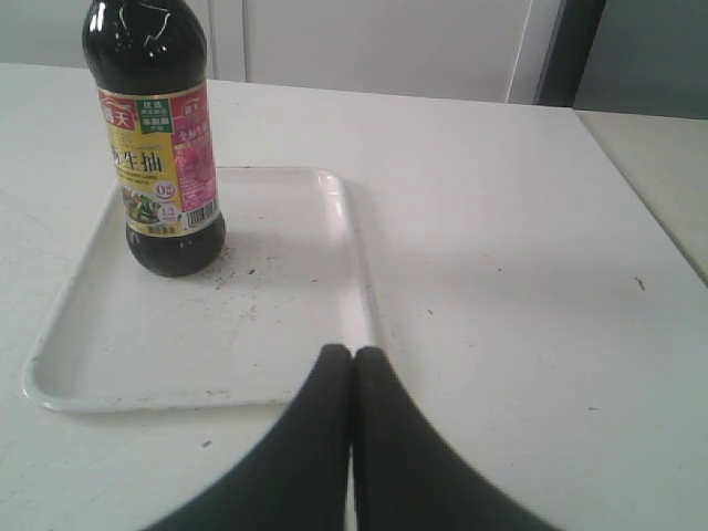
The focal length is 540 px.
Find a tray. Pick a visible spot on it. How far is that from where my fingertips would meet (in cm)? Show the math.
Where the fingertips would meet: at (350, 386), depth ≈ 12.0 cm
Tray: at (229, 334), depth ≈ 34.4 cm
Forward = object depth − fingertip depth = 34.4 − 12.0 = 22.4 cm
Right of the fingertips ≈ -7.7 cm
Down from the fingertips ≈ 2.7 cm
Distance = √(forward² + right² + down²) = √(22.4² + (-7.7)² + 2.7²) = 23.8 cm
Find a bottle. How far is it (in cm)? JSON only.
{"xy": [144, 44], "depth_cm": 28.9}
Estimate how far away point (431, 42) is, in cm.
107.3
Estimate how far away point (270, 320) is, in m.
0.356
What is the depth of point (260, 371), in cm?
32.2
